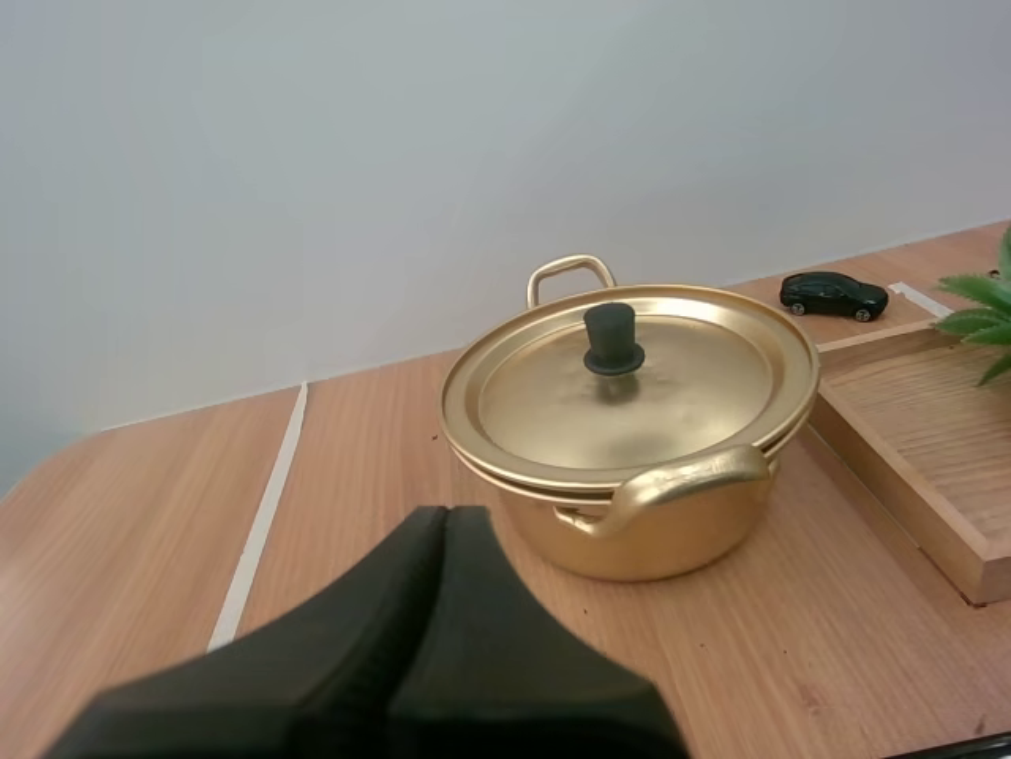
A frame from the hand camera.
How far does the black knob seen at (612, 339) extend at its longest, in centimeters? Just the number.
3.3
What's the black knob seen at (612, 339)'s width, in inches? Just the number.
0.8
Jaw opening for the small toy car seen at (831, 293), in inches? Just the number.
1.2
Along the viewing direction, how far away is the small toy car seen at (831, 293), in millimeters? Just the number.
419
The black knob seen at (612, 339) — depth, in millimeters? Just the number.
270
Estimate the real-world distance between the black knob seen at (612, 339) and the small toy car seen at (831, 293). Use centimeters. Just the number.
23.2
